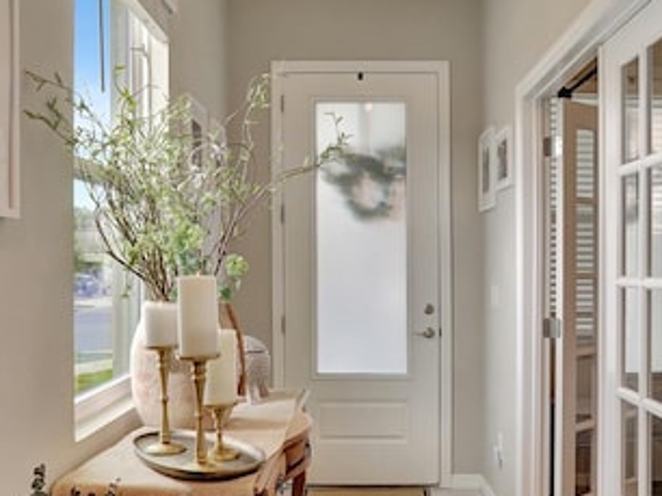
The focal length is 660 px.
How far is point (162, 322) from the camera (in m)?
1.663
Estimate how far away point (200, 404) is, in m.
1.564
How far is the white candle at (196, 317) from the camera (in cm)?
150.8
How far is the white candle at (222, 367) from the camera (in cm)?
174.0
